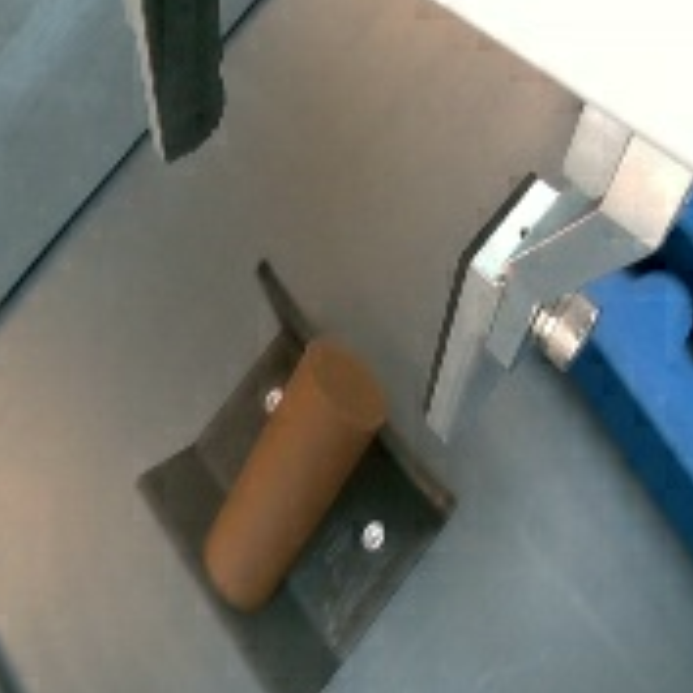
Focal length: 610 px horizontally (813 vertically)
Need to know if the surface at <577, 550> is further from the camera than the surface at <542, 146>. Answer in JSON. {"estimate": false}
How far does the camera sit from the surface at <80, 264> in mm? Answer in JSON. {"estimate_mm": 376}
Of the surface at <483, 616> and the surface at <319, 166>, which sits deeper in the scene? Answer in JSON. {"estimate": "surface at <319, 166>"}
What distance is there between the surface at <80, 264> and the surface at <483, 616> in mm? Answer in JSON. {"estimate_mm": 285}
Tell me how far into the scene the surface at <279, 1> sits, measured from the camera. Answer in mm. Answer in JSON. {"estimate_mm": 404}
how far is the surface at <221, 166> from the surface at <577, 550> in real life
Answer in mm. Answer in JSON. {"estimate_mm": 261}
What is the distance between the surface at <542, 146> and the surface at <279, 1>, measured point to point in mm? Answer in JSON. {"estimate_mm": 182}
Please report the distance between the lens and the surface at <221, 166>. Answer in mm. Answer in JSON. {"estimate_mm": 382}
